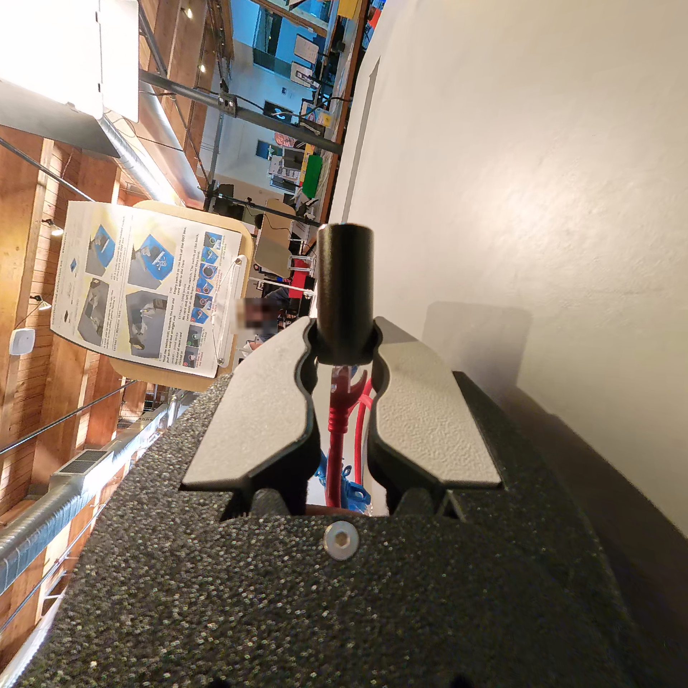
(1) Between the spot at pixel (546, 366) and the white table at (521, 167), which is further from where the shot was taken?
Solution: The white table at (521, 167) is deeper.
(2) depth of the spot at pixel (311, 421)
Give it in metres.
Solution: Estimated at 0.076 metres.
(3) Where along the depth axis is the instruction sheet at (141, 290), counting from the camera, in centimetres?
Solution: Approximately 54.3 centimetres.
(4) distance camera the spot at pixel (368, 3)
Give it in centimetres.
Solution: Estimated at 165.0 centimetres.
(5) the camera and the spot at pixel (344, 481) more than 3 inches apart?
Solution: Yes.
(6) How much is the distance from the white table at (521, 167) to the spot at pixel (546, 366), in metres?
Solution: ~0.096 metres
